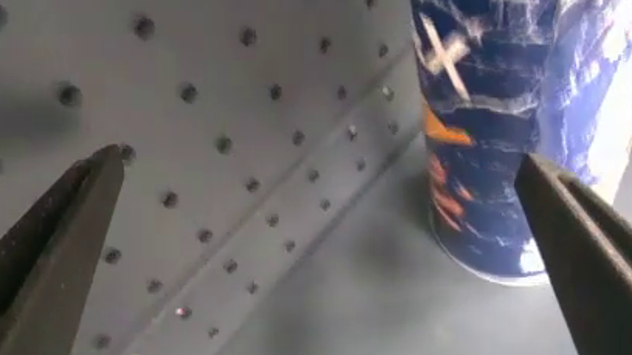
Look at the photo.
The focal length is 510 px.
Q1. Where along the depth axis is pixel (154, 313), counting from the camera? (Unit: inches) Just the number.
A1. 7.0

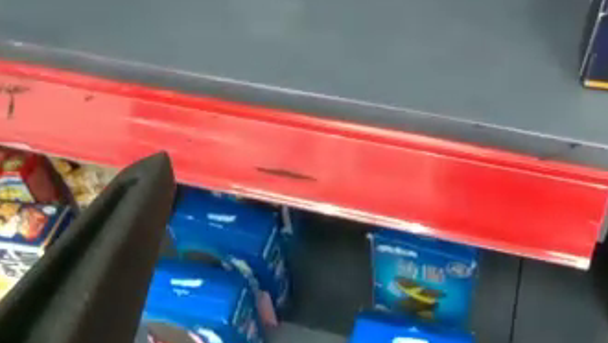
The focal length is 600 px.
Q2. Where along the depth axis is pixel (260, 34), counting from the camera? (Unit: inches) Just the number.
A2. 11.0

